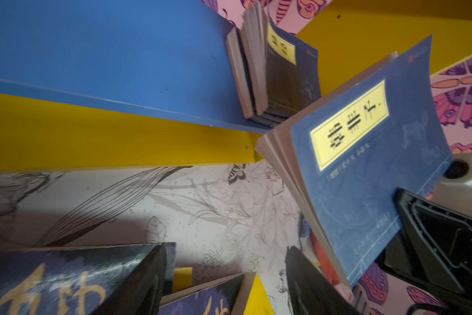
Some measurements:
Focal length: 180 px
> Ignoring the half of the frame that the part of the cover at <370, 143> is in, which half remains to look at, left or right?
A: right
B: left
B
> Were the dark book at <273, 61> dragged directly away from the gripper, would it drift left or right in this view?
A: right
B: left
A
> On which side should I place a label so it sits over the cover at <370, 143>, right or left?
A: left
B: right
B
